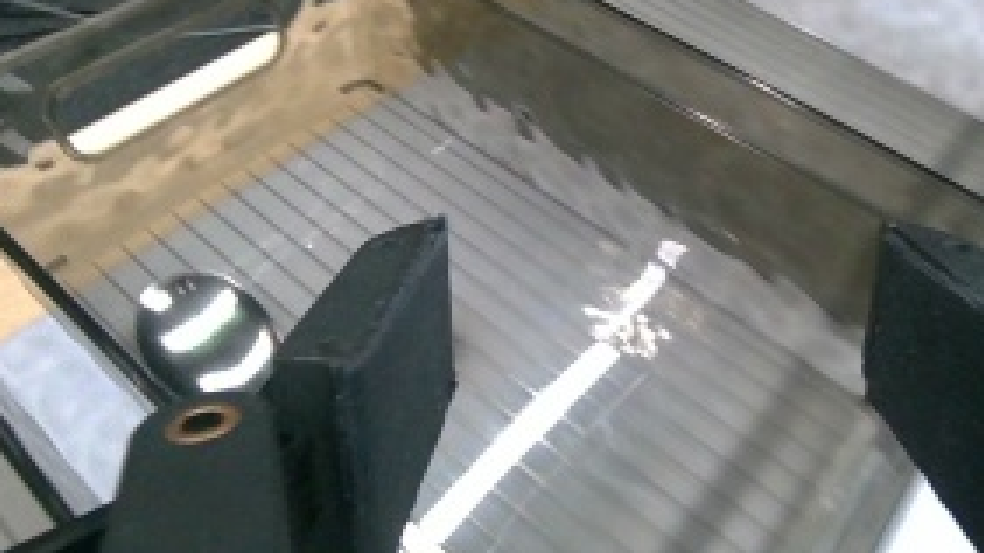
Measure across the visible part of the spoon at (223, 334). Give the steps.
Actual size ≈ 3.7 cm
Edges: (138, 334), (271, 334)
Size in the image = 271 - 138 = 133 px
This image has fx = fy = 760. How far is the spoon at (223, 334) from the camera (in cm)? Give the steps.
Distance = focal length × actual size / size in the image = 760 × 3.7 / 133 = 21.1 cm
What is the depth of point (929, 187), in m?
0.212
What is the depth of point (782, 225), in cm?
24.0
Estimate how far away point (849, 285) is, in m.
0.240
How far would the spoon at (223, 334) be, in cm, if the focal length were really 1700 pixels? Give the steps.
Distance = focal length × actual size / size in the image = 1700 × 3.7 / 133 = 47.3 cm
